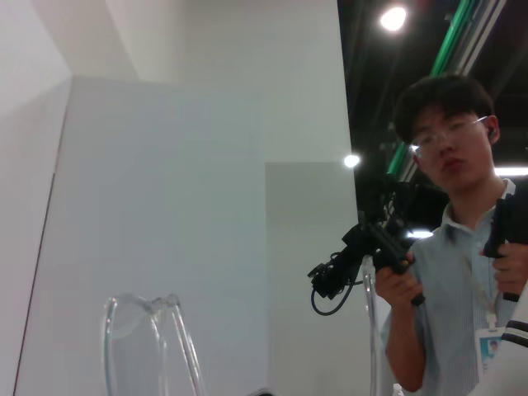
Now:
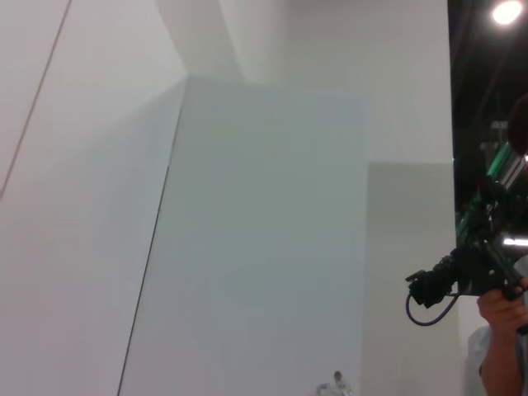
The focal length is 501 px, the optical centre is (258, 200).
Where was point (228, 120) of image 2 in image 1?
[119, 120]
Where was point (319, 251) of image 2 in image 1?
[221, 248]
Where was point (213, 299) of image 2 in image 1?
[111, 308]
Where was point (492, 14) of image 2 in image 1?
[380, 20]
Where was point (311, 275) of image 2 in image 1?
[214, 273]
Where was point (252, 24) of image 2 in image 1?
[147, 28]
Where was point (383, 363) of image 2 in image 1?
[300, 359]
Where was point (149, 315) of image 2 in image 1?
[41, 332]
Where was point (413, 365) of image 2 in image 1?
[329, 357]
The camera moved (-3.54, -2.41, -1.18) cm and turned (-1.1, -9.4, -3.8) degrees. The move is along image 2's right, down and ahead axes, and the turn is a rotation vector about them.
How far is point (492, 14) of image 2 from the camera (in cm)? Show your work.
Match in image 1: (380, 20)
Lens distortion: small
Without the rotation = (380, 20) rotated by (1.1, 9.4, 3.8) degrees = (486, 10)
Disparity in x = 486 - 492 = -6 px, too small to triangulate
Estimated depth: about 410.1 cm
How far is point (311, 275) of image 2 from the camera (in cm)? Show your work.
Match in image 1: (214, 273)
Lens distortion: small
Without the rotation = (214, 273) rotated by (1.1, 9.4, 3.8) degrees = (292, 263)
Disparity in x = 292 - 311 = -19 px
Pixels from centre = 292 - 258 = 34 px
Depth = (focal length * move right - pixels from centre * move ahead) / disparity = (501 * (-3.54) - 34 * (-1.18)) / (-19) = (-1773.54 - (-40.12)) / (-19) = -1733.42 / (-19) = 91.2 cm
